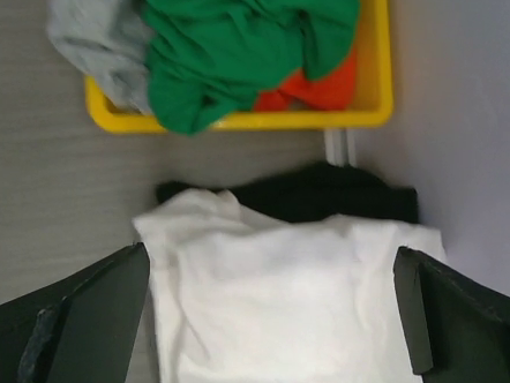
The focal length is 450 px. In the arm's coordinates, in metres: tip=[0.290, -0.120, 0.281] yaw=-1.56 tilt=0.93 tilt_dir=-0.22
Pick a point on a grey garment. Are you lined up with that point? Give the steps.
Grey garment: at (96, 29)
Where the gripper would land, going straight down: (202, 233)
Error right in the picture: about -0.073 m
Error up in the picture: about 0.140 m
Picture right, in the arm's axes = (cos(yaw), sin(yaw)) = (cos(-1.56), sin(-1.56)) = (0.011, -1.000)
Picture up, in the arm's axes = (-sin(yaw), cos(yaw)) = (1.000, 0.011)
Move = error right * picture right + error up * picture up = -0.073 * (0.011, -1.000) + 0.140 * (1.000, 0.011) = (0.139, 0.075) m
New position = tip + move = (0.290, -0.120) + (0.139, 0.075) = (0.429, -0.045) m
Length of the move = sqrt(0.139^2 + 0.075^2) = 0.158 m
Lined up (within 0.02 m)? 0.158 >= 0.02, so no
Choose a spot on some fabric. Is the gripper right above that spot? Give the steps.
Fabric: at (249, 6)
Where the gripper would land, going straight down: (202, 233)
Error right in the picture: about 0.027 m
Error up in the picture: about 0.157 m
Picture right, in the arm's axes = (cos(yaw), sin(yaw)) = (cos(-1.56), sin(-1.56)) = (0.011, -1.000)
Picture up, in the arm's axes = (-sin(yaw), cos(yaw)) = (1.000, 0.011)
Move = error right * picture right + error up * picture up = 0.027 * (0.011, -1.000) + 0.157 * (1.000, 0.011) = (0.157, -0.025) m
New position = tip + move = (0.290, -0.120) + (0.157, -0.025) = (0.447, -0.145) m
Length of the move = sqrt(0.157^2 + (-0.025)^2) = 0.159 m
Lined up (within 0.02 m)? 0.159 >= 0.02, so no
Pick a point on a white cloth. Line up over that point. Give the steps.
White cloth: at (285, 361)
Where the gripper would land, going straight down: (202, 233)
Error right in the picture: about 0.062 m
Error up in the picture: about -0.098 m
Picture right, in the arm's axes = (cos(yaw), sin(yaw)) = (cos(-1.56), sin(-1.56)) = (0.011, -1.000)
Picture up, in the arm's axes = (-sin(yaw), cos(yaw)) = (1.000, 0.011)
Move = error right * picture right + error up * picture up = 0.062 * (0.011, -1.000) + (-0.098) * (1.000, 0.011) = (-0.097, -0.063) m
New position = tip + move = (0.290, -0.120) + (-0.097, -0.063) = (0.193, -0.183) m
Length of the move = sqrt((-0.097)^2 + (-0.063)^2) = 0.116 m
Lined up already (within 0.02 m)? 0.116 >= 0.02, so no
